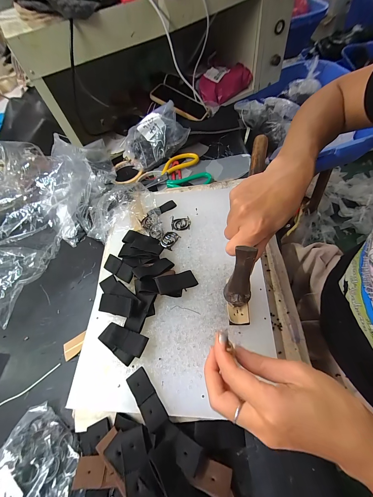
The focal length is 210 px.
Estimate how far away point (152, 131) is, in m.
0.510
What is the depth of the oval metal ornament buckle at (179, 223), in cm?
38.5
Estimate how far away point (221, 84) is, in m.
0.615
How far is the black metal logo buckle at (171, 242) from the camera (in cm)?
37.0
